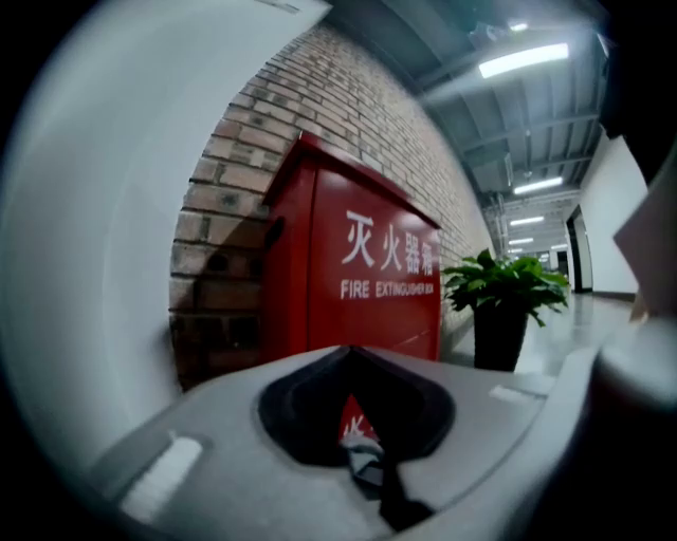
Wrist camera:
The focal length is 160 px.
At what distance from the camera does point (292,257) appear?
134 millimeters
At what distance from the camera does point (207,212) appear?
233 millimeters
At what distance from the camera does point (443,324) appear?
841 millimeters
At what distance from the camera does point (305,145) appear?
133 millimeters
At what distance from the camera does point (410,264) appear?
247 millimeters
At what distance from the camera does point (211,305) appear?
231 millimeters
